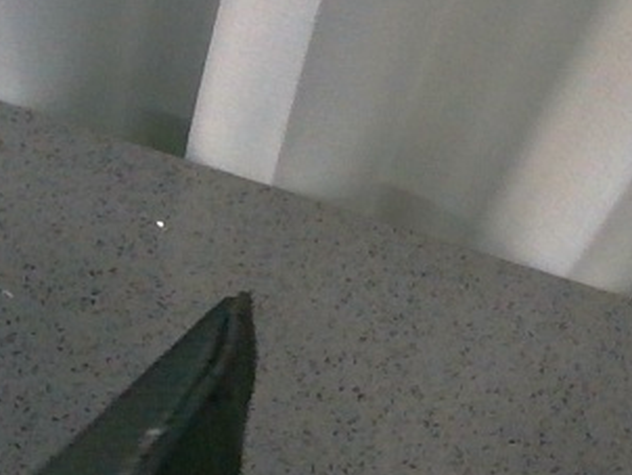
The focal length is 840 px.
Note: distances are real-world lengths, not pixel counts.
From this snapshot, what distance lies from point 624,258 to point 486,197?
74mm

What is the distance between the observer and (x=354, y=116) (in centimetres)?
37.9

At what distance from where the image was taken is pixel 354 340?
34.5 cm

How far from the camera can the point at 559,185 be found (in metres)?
0.384

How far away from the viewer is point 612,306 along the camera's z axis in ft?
1.329

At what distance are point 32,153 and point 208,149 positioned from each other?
0.251 ft

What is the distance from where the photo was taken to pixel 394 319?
358 millimetres

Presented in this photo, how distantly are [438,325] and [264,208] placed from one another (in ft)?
0.312

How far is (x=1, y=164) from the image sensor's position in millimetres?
363

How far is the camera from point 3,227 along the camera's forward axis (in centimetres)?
33.8

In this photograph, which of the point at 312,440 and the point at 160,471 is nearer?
the point at 160,471

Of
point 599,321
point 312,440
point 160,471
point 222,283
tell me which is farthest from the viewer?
point 599,321

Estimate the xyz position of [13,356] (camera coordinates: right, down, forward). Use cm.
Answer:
(-10.1, 3.9, 29.8)

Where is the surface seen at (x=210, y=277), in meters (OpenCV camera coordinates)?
(-0.042, 0.015, 0.349)

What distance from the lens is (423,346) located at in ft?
1.155

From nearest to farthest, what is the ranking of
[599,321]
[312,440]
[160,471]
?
1. [160,471]
2. [312,440]
3. [599,321]

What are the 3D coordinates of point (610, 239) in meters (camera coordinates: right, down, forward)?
(0.140, 0.001, 0.388)

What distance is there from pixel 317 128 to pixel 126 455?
31.2cm

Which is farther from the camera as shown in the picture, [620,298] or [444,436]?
[620,298]

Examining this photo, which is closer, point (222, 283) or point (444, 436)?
point (444, 436)

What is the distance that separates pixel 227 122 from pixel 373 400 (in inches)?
5.64

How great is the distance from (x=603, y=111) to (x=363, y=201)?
128 millimetres

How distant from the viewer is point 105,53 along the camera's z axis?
39.3cm
